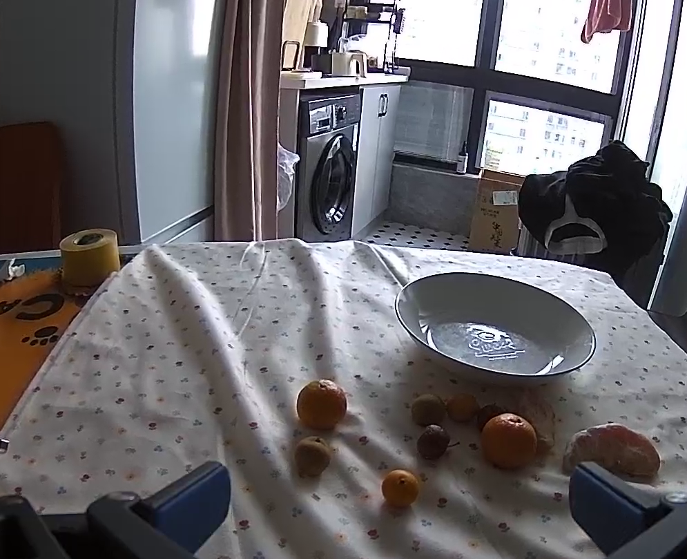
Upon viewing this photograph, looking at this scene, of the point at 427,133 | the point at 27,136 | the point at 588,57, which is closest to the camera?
the point at 27,136

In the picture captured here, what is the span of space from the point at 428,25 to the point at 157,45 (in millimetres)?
2129

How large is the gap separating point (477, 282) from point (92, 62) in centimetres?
93.5

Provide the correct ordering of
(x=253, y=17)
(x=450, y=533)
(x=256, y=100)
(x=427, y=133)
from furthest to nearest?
1. (x=427, y=133)
2. (x=256, y=100)
3. (x=253, y=17)
4. (x=450, y=533)

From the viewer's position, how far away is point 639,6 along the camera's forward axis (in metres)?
2.090

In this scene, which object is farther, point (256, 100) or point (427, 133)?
point (427, 133)

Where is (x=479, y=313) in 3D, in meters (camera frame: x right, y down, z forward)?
(0.144, 0.035, 0.530)

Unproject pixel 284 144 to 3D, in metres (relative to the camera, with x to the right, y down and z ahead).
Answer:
(-0.209, -0.471, 1.746)

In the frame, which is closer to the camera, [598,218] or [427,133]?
[598,218]

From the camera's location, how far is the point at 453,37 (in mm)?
2653

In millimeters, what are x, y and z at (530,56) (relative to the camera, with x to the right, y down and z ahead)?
(984, -1260, 2508)

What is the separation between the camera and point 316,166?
1891mm

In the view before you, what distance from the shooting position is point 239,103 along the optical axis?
1279mm

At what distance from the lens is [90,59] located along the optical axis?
37.26 inches

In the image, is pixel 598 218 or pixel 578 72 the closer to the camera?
pixel 598 218

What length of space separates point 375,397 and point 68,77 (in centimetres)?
103.3

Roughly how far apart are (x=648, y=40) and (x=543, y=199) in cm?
146.4

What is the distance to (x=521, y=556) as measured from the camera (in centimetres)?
26.6

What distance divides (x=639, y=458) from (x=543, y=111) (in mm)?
2697

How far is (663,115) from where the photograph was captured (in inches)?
65.72

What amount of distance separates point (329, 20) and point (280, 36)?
1.564 meters

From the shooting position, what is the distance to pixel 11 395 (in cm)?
38.0

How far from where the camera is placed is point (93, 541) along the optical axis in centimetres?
7.8
